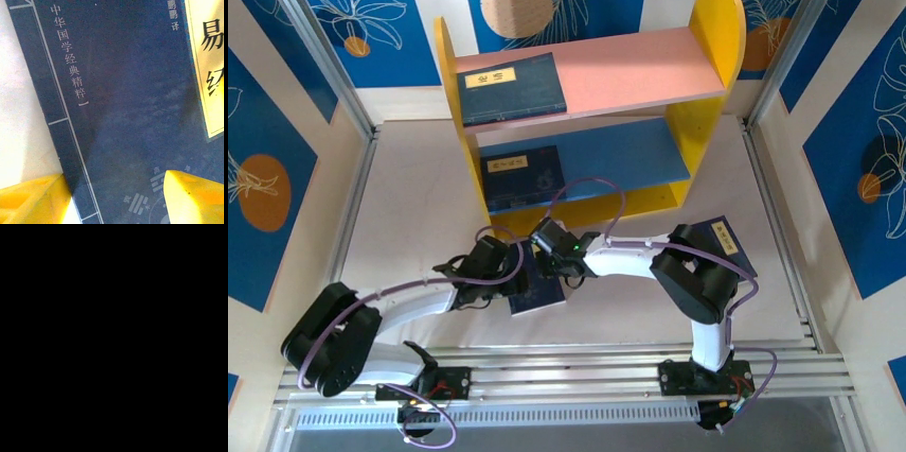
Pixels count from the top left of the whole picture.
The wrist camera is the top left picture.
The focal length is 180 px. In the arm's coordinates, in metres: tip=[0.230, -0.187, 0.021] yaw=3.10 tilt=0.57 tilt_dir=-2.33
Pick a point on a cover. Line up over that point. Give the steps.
Cover: at (125, 93)
Going straight down, the gripper lands at: (114, 179)
Offset right in the image ~ 0.006 m
Offset up in the image ~ 0.044 m
Image right, in the arm's axes = (cos(yaw), sin(yaw)) = (cos(3.10), sin(3.10)) = (-0.999, 0.042)
Image up, in the arm's axes = (-sin(yaw), cos(yaw)) = (-0.042, -0.999)
Move = offset right * image right + offset up * image up = 0.006 * (-0.999, 0.042) + 0.044 * (-0.042, -0.999) = (-0.008, -0.044) m
Target = tip + move = (0.230, -0.187) + (-0.008, -0.044) = (0.222, -0.231) m
Length of the move = sqrt((-0.008)**2 + (-0.044)**2) = 0.045 m
Lined up to begin with (within 0.02 m)? 0.045 >= 0.02, so no
